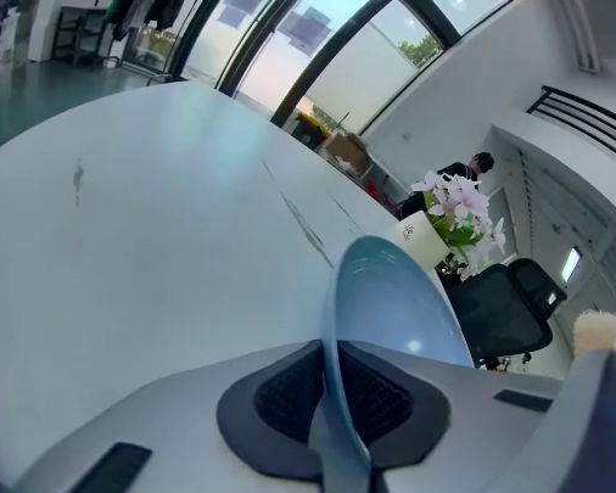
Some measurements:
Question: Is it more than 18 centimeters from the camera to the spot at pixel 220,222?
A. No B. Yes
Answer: A. No

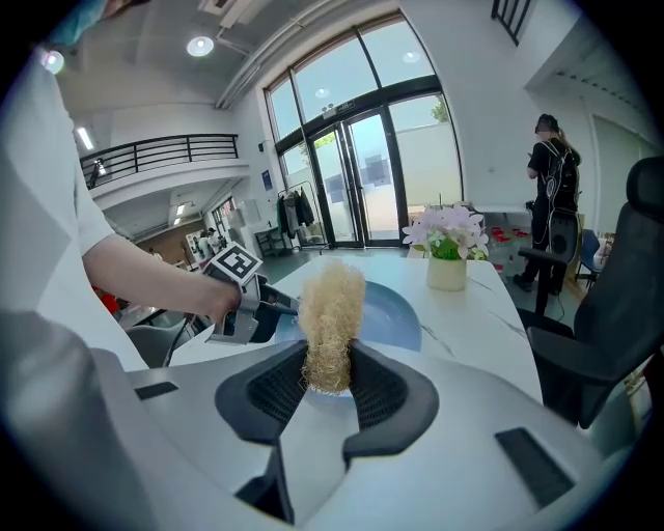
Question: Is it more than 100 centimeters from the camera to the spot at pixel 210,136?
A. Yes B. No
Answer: A. Yes

